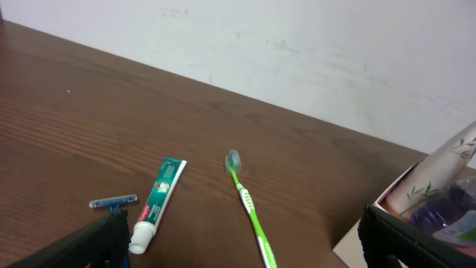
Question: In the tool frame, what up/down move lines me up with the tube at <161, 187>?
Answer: 107 millimetres down

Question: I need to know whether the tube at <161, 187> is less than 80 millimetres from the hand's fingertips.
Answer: nope

